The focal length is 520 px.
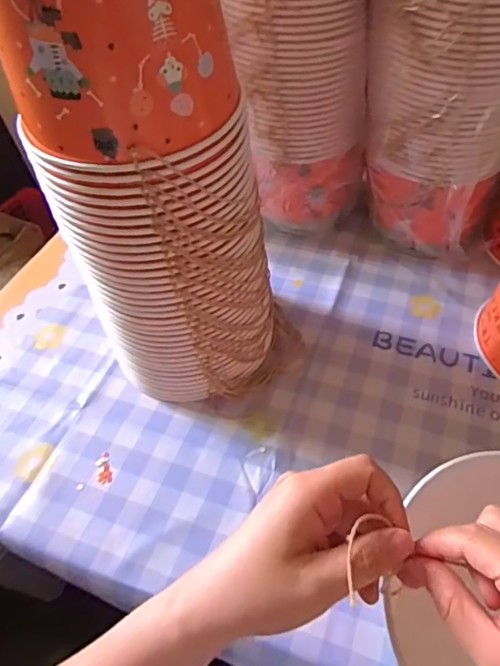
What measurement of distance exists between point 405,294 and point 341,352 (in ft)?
0.385

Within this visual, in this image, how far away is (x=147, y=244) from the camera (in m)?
0.385

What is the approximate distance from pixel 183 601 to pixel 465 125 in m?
0.430

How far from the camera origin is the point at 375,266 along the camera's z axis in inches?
25.22

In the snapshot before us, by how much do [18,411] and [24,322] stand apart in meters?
0.117

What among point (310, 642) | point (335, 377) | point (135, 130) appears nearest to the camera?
point (135, 130)

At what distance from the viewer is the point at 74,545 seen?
489 mm

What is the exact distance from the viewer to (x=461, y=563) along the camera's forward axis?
0.857 ft

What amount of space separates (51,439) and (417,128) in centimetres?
46.5

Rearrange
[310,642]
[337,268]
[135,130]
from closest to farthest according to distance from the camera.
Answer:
[135,130] < [310,642] < [337,268]

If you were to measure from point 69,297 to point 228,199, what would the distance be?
0.344 metres

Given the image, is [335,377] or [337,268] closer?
[335,377]

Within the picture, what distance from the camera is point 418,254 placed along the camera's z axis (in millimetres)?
637

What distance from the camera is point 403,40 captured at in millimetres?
416

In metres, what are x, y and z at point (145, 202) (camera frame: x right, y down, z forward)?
(-0.069, -0.089, 0.348)

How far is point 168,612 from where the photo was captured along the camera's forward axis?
28.9 centimetres

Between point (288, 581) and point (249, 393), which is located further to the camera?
point (249, 393)

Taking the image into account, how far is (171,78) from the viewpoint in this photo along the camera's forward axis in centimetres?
29.8

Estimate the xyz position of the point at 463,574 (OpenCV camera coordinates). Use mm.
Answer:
(106, 116, 269)

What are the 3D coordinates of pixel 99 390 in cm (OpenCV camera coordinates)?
(-15.1, 5.2, 57.6)

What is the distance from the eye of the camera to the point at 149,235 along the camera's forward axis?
1.224 ft

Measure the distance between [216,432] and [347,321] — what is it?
0.187m

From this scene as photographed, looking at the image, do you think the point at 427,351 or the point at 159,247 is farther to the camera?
the point at 427,351
